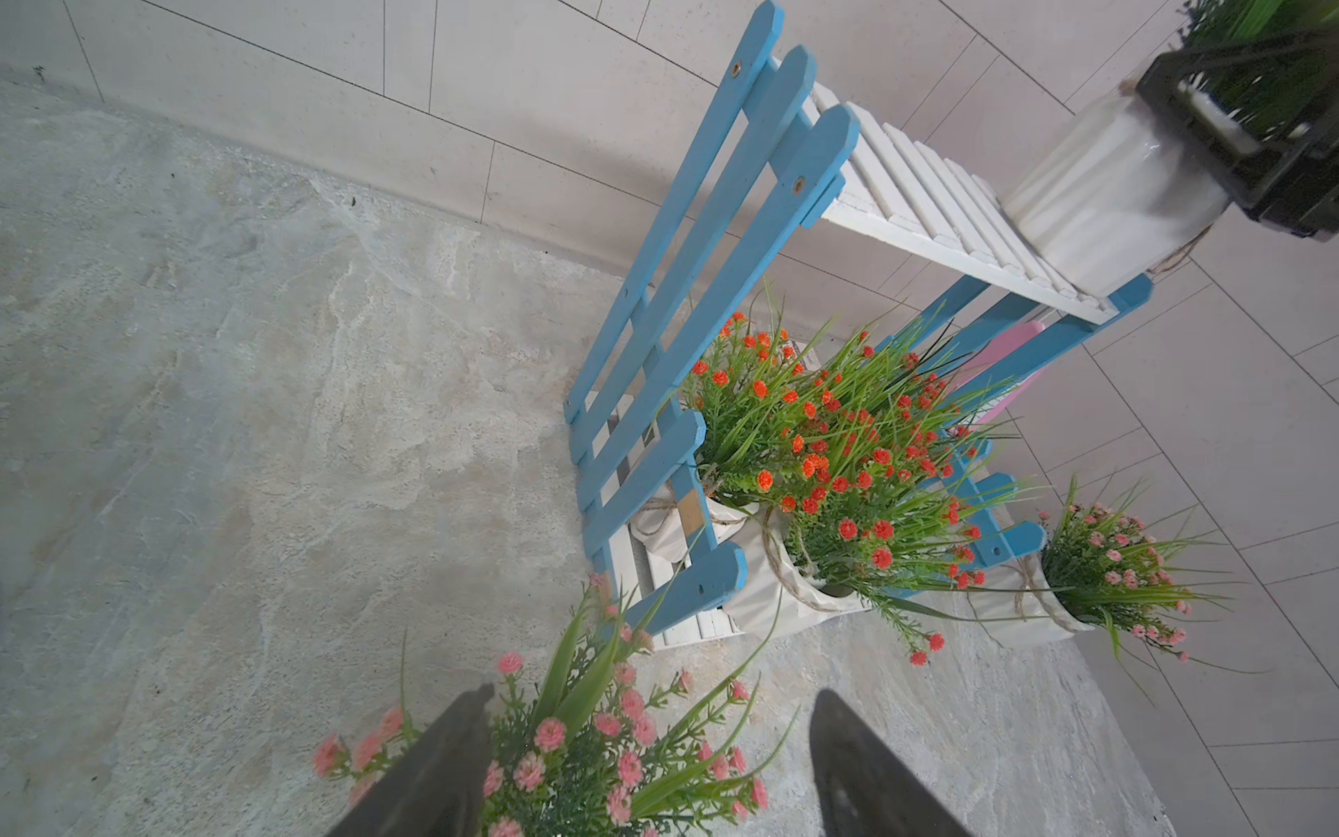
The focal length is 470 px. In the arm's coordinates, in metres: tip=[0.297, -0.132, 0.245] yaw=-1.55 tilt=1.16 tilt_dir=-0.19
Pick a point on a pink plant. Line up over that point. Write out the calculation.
Pink plant: at (551, 734)
Spot straight below the gripper: (538, 744)
Gap right in the image ≈ 0.005 m
Gap up in the image ≈ 0.004 m
Image right, in the arm's axes = (cos(yaw), sin(yaw)) = (cos(-1.55), sin(-1.55)) = (0.021, -1.000)
Image up, in the arm's axes = (-sin(yaw), cos(yaw)) = (1.000, 0.021)
Move = gap right × image right + gap up × image up = 0.005 × (0.021, -1.000) + 0.004 × (1.000, 0.021) = (0.004, -0.005) m
Goal = tip + move = (0.297, -0.132) + (0.004, -0.005) = (0.301, -0.137) m
Length of the move = √(0.004² + (-0.005)²) = 0.006 m
Lined up already (within 0.02 m)? 0.006 < 0.02, so yes
